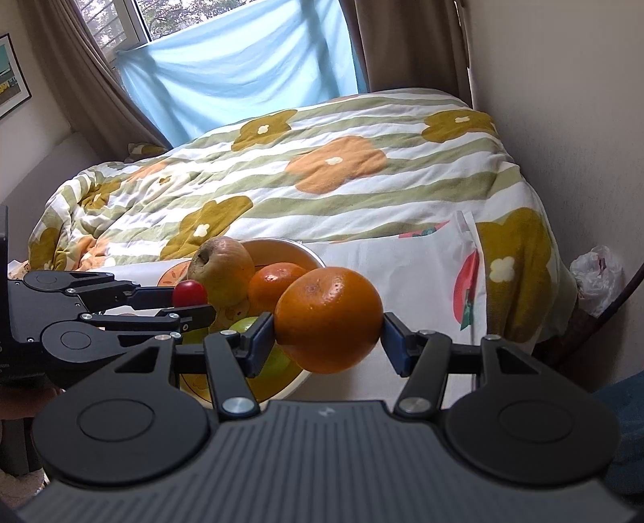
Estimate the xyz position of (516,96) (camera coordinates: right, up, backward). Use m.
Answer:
(0.640, 0.531, -0.718)

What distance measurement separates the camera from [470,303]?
212mm

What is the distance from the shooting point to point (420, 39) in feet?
3.262

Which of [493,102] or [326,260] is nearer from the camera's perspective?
[326,260]

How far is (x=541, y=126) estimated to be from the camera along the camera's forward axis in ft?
2.094

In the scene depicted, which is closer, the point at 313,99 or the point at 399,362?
the point at 399,362

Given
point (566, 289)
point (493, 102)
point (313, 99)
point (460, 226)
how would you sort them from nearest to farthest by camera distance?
point (460, 226)
point (566, 289)
point (493, 102)
point (313, 99)

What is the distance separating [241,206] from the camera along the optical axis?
2.570ft

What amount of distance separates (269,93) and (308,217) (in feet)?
3.525

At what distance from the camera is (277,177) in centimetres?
82.8

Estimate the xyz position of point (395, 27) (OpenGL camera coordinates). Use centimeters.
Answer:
(30.9, 98.6, -95.8)

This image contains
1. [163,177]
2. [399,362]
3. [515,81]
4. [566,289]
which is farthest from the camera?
[163,177]

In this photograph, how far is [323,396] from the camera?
0.230 m

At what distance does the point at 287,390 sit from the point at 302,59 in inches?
59.80

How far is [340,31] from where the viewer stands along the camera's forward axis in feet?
3.714

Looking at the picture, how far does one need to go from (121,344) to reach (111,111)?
6.201 feet

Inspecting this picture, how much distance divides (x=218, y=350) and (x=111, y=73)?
190.5 cm

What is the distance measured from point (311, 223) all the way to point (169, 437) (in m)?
0.637

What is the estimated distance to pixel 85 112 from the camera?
1.236m

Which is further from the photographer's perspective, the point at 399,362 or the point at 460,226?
the point at 460,226

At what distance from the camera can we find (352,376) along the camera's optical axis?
0.772 ft

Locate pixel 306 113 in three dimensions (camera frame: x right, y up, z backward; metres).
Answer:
(-0.060, 0.580, -1.075)

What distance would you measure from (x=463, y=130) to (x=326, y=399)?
797 millimetres
